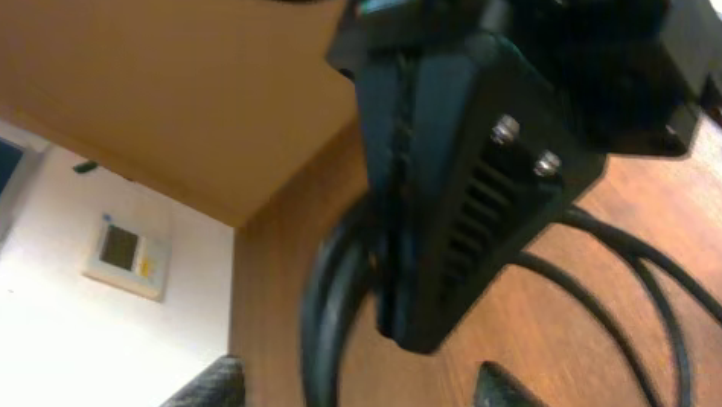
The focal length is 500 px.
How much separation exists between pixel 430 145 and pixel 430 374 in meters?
0.446

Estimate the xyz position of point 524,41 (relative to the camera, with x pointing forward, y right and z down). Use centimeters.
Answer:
(11.9, 4.0, -3.9)

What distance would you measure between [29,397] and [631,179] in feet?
2.347

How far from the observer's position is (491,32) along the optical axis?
0.111m

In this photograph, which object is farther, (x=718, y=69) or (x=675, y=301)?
(x=675, y=301)

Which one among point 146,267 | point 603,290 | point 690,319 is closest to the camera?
point 690,319

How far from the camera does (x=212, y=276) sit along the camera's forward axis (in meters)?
0.928

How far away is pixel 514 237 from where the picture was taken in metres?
0.138

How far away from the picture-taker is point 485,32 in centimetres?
11.1

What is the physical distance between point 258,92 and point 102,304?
16.27 inches

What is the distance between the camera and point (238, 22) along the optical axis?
2.490 feet

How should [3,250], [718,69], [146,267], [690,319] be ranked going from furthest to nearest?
[146,267], [3,250], [690,319], [718,69]

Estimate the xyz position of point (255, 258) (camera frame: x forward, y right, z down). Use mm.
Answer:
(929, -197, 103)

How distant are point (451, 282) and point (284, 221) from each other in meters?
0.795

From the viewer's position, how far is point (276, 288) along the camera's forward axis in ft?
2.704

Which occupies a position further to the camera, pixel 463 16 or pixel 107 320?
pixel 107 320

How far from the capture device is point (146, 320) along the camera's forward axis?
77.4 centimetres

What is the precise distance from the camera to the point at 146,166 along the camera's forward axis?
92.2 centimetres

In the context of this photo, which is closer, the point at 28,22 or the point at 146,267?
the point at 28,22

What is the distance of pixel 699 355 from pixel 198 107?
773 millimetres

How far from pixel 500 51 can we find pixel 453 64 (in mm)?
11

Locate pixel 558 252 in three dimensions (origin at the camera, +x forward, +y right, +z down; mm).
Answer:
(473, 191, 47)

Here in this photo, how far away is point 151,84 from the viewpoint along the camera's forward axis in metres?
0.811
